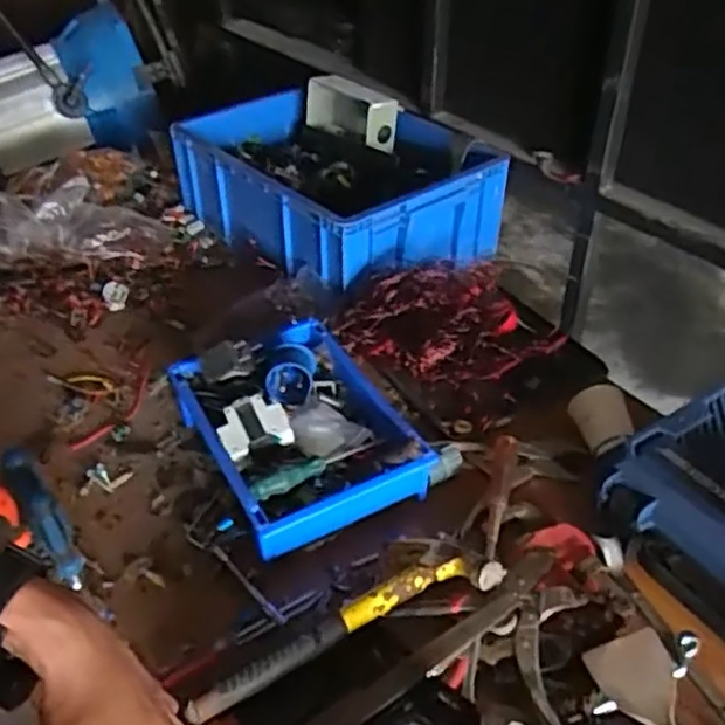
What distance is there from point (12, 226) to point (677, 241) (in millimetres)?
970

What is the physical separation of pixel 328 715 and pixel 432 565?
18.3 cm

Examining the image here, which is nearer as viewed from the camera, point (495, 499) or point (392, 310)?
point (495, 499)

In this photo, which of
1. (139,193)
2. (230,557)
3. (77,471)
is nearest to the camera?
(230,557)

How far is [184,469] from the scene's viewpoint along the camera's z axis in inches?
37.53

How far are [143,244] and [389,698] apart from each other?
895mm

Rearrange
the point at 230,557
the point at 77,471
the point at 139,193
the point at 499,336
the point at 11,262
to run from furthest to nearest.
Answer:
the point at 139,193, the point at 11,262, the point at 499,336, the point at 77,471, the point at 230,557

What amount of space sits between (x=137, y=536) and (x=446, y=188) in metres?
0.630

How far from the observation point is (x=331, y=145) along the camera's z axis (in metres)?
1.332

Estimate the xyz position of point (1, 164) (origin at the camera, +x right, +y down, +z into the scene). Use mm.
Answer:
(-863, -474, 1825)

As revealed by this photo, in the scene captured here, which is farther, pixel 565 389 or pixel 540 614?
pixel 565 389

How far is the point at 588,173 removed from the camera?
3.590 feet

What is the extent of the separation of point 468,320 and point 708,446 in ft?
1.109

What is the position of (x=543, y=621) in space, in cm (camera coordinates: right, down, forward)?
(17.8, 25.6, 75.3)

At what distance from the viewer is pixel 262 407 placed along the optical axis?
0.874m

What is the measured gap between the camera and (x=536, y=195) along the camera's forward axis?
1.502 m

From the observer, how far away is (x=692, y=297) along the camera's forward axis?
132.0 cm

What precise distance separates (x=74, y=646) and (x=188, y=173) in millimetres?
1073

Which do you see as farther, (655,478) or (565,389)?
(565,389)

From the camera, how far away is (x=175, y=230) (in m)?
1.338

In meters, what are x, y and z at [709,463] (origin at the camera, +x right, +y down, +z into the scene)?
(0.365, 0.106, 0.803)

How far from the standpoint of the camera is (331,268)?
113.0 cm

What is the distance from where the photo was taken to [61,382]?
1.077 meters
